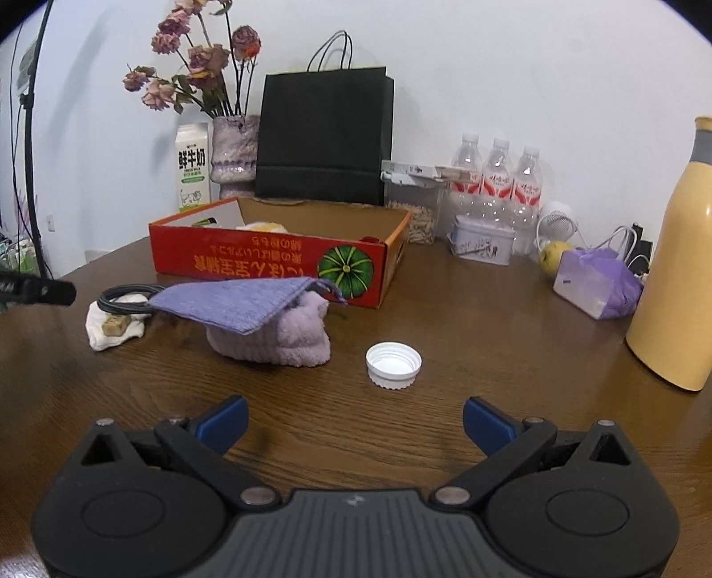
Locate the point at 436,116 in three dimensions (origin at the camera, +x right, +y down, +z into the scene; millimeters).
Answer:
(161, -417, 568)

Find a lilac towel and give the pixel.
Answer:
[276, 337]

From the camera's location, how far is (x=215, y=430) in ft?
0.327

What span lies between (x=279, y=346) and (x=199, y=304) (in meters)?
0.066

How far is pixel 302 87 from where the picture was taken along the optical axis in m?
0.510

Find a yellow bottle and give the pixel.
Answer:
(681, 276)

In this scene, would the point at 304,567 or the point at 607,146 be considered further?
the point at 607,146

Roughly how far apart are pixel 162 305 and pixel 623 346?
48.6cm

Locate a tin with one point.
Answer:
[482,240]

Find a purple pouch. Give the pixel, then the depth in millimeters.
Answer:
(594, 284), 374 millimeters

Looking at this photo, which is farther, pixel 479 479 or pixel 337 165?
pixel 337 165

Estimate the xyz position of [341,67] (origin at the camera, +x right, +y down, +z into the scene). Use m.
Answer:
(-0.035, -0.547, 0.560)

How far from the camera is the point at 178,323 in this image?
29.8cm

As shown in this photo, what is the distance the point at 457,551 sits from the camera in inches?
1.63

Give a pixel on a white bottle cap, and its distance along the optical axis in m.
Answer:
[394, 364], 0.241 m

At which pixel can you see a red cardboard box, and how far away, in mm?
(266,266), 361 mm

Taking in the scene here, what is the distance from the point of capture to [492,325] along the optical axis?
1.118 feet

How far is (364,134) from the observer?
0.520 meters

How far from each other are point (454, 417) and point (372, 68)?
1.846ft

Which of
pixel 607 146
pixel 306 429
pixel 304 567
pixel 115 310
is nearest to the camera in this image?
pixel 304 567

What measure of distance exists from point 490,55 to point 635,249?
0.503 metres

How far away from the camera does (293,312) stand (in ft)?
0.756

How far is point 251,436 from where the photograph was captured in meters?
0.191
